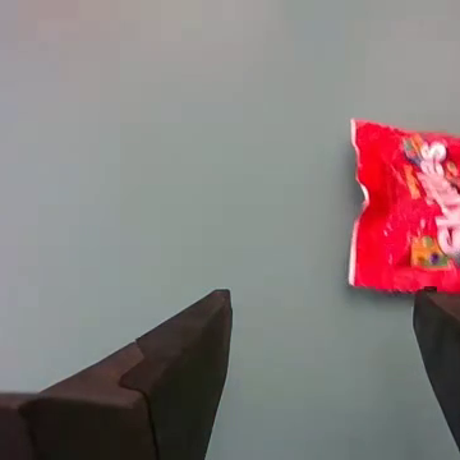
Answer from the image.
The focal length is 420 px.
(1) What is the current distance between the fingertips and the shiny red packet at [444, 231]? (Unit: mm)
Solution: 62 mm.
